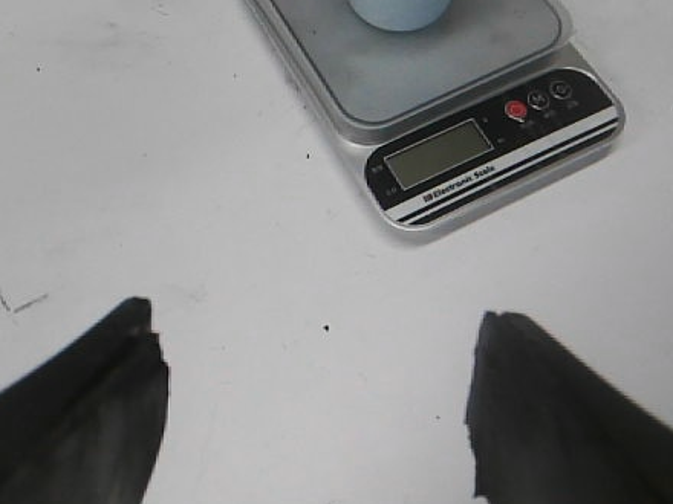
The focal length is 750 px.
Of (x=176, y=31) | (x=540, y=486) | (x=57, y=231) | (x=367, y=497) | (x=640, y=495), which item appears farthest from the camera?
(x=176, y=31)

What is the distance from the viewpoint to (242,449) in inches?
13.45

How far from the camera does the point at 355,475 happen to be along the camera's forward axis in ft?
1.110

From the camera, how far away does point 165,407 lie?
12.3 cm

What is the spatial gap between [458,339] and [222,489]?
0.126 m

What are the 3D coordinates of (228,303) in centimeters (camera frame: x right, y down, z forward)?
(-5.3, 2.5, 36.9)

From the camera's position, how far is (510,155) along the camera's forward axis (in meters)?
0.382

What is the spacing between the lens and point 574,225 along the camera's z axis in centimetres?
38.9

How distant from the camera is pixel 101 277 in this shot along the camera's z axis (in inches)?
14.67

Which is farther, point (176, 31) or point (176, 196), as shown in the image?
point (176, 31)

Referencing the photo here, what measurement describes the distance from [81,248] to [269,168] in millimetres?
104

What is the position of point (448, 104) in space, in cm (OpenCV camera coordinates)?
(5.8, -7.6, 38.2)

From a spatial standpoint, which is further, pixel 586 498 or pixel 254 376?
pixel 254 376

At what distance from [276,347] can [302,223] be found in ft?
0.216

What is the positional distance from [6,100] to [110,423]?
1.203ft

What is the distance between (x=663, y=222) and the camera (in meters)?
0.391

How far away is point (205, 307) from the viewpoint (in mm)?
367

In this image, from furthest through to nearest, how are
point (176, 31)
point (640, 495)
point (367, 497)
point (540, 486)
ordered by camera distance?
1. point (176, 31)
2. point (367, 497)
3. point (540, 486)
4. point (640, 495)

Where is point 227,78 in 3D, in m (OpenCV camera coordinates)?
(-0.063, -0.099, 0.421)

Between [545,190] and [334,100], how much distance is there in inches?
4.81

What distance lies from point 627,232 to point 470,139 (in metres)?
0.094

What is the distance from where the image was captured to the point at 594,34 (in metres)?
0.441
